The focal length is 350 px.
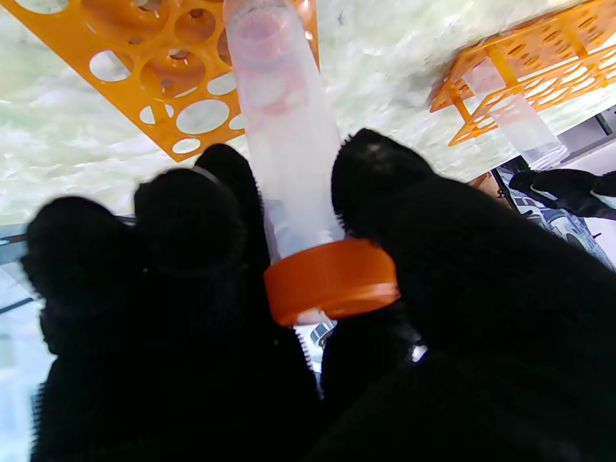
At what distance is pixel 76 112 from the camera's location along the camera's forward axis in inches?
8.32

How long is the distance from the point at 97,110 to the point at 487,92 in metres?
0.337

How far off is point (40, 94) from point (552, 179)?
0.285 metres

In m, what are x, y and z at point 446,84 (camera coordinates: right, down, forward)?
(0.139, -0.149, 0.375)

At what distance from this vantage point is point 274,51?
0.416 feet

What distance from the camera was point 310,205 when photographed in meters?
0.106

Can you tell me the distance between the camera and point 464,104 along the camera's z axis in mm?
428

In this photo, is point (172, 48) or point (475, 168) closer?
point (172, 48)

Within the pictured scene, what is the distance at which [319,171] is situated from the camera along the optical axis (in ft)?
0.361

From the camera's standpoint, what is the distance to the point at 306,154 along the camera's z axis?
0.111 metres

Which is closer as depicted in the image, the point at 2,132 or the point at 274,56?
the point at 274,56

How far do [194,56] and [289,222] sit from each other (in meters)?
0.104

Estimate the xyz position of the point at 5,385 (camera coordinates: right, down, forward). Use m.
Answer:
(-0.326, 0.168, 0.339)

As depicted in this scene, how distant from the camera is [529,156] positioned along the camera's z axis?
1.144 feet

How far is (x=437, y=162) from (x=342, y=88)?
16.77 inches

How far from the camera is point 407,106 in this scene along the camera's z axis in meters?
0.404

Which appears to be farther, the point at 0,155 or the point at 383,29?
the point at 383,29
